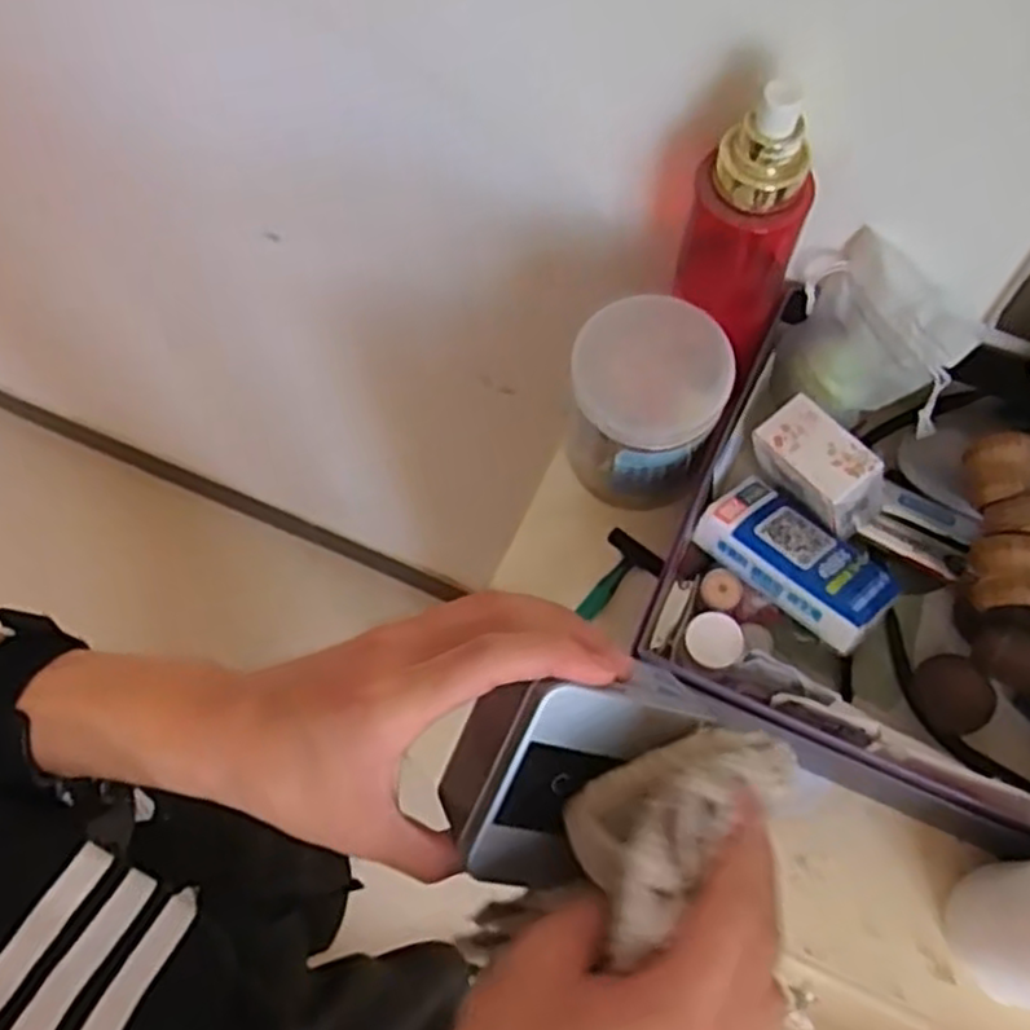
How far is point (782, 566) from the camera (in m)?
0.48
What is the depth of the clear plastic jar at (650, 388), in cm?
51.5
